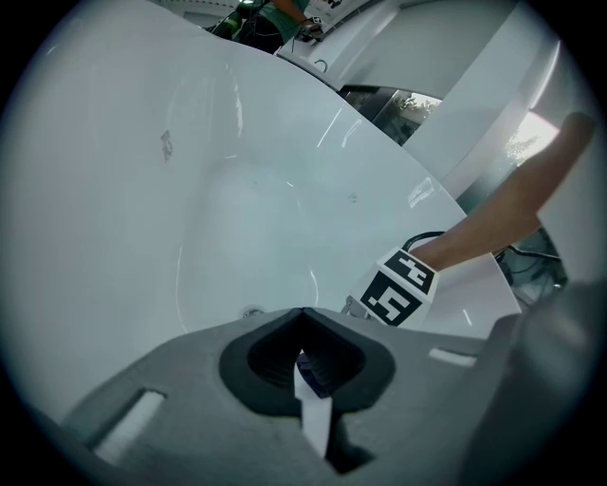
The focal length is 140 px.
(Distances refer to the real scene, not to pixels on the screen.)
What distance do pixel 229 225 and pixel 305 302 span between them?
309mm

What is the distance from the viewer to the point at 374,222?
0.358 m

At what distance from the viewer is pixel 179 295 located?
0.708ft

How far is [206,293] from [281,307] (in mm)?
174

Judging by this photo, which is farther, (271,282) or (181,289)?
(271,282)

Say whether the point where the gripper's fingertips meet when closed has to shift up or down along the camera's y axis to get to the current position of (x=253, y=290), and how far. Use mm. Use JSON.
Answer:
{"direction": "down", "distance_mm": 66}

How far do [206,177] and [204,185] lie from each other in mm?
45

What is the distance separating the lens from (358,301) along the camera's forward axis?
152mm

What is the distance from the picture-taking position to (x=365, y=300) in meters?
0.144

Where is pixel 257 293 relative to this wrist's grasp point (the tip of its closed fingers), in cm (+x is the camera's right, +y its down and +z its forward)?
(-11.9, 7.2, 21.1)

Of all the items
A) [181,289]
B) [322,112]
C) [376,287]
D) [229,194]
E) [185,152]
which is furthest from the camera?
[322,112]

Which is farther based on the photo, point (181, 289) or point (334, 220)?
point (334, 220)

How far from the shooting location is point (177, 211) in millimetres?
278

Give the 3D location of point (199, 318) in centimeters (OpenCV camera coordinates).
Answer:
(-20.1, 14.9, 22.0)

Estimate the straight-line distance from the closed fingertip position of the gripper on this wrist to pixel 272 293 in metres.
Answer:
0.255

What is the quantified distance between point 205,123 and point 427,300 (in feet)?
2.373

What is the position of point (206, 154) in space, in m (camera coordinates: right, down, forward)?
(-0.384, -0.342, 0.446)

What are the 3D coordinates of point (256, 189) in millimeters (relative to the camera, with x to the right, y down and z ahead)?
(-193, -212, 548)

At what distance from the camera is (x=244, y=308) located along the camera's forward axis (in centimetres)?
28.6

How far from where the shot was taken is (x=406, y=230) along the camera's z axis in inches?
11.26

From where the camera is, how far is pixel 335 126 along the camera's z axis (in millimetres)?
555

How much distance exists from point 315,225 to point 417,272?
41.1cm

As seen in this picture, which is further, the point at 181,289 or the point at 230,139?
the point at 230,139

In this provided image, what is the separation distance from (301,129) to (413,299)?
0.804 meters

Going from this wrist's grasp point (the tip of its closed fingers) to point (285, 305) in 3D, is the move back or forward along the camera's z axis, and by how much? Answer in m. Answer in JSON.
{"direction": "forward", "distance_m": 0.223}

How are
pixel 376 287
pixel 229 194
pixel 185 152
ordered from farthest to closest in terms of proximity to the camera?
pixel 229 194, pixel 185 152, pixel 376 287

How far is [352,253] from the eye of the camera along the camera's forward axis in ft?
1.238
